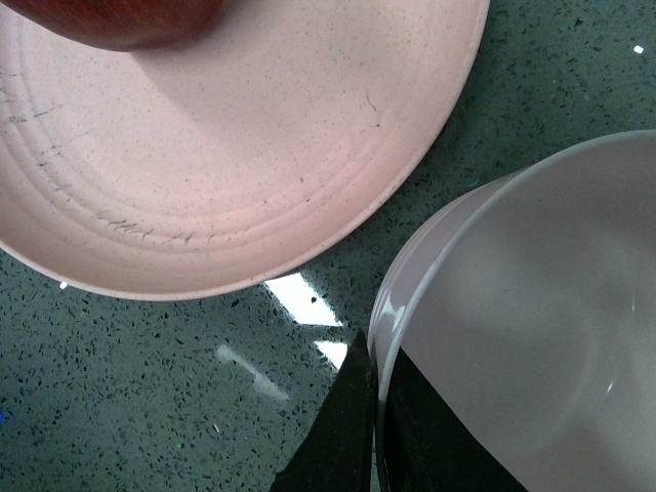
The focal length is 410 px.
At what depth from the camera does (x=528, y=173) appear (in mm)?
87

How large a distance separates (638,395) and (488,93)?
4.60 inches

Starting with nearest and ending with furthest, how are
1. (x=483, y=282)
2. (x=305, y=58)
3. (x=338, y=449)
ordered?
(x=338, y=449) → (x=483, y=282) → (x=305, y=58)

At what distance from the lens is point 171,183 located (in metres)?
0.171

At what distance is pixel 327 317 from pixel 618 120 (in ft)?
0.424

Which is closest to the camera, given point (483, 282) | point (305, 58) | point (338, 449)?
point (338, 449)

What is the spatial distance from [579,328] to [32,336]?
0.229 m

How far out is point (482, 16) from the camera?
12.3 cm

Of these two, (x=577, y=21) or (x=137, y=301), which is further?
(x=137, y=301)

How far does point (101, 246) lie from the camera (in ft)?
0.530

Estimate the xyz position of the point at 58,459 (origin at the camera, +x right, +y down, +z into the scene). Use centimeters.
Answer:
(-12.2, 9.4, 18.3)

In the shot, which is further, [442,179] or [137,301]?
[137,301]

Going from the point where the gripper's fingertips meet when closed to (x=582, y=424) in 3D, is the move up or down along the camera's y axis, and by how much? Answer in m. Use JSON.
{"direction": "down", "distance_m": 0.037}

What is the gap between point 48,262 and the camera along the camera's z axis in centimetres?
15.1

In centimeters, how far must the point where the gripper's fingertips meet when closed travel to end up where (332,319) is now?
6.3

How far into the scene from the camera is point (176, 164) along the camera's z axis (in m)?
0.171

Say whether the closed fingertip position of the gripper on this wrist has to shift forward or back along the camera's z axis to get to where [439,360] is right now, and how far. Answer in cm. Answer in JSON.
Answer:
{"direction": "forward", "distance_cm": 4.0}

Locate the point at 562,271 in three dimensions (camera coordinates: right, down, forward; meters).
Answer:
(0.080, 0.007, 0.139)

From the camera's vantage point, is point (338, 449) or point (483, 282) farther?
point (483, 282)

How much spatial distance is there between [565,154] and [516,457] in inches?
4.14

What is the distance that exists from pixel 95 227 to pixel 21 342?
74mm

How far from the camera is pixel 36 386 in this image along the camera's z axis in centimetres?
18.5

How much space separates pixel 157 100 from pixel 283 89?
0.183 feet

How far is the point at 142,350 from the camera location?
17.7cm

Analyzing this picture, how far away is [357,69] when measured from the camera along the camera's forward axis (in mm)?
157

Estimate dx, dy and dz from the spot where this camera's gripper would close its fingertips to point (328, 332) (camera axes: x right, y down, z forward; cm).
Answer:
(-0.8, 1.0, 6.3)

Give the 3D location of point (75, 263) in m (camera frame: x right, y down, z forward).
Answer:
(-0.096, 0.005, 0.154)
